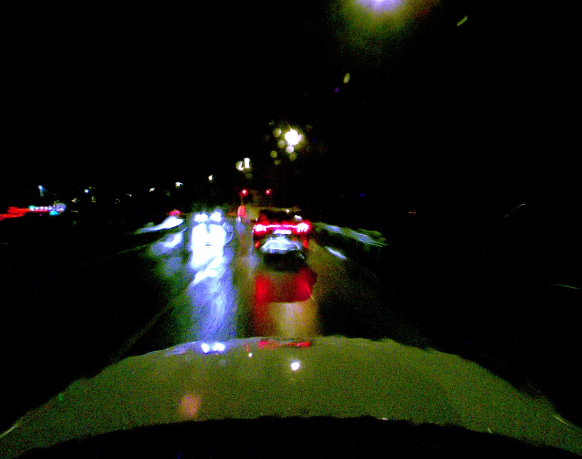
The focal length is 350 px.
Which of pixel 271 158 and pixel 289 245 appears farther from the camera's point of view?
pixel 271 158

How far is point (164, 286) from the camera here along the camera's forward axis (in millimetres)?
7011

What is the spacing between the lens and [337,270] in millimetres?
8578

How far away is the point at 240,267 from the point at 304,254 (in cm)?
188

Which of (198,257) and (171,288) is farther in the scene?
(198,257)

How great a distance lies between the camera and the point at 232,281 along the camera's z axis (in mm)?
7164

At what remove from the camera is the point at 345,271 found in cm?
825

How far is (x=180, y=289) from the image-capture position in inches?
265

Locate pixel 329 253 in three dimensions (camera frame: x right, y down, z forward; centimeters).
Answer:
(122, 76, 1128)

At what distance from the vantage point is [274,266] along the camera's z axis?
29.4 feet

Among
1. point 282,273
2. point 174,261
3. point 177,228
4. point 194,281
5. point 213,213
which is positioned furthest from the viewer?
point 213,213

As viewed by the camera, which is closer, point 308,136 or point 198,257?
point 198,257

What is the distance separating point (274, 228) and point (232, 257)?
1.84m

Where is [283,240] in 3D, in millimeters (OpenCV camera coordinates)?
(-215, 291, 9734)

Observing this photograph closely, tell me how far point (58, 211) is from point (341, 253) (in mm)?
25342

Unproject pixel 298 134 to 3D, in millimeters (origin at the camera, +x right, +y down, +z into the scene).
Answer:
(714, -9344, 34659)

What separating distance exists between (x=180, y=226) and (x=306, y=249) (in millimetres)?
20854

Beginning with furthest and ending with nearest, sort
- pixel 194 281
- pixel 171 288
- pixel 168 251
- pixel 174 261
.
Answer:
pixel 168 251 → pixel 174 261 → pixel 194 281 → pixel 171 288

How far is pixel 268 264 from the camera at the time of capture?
943cm

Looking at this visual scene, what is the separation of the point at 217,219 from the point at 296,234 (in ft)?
86.2

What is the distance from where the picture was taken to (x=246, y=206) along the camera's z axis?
27.0 meters

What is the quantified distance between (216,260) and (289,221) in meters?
2.46

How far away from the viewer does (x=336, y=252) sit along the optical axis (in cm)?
1146
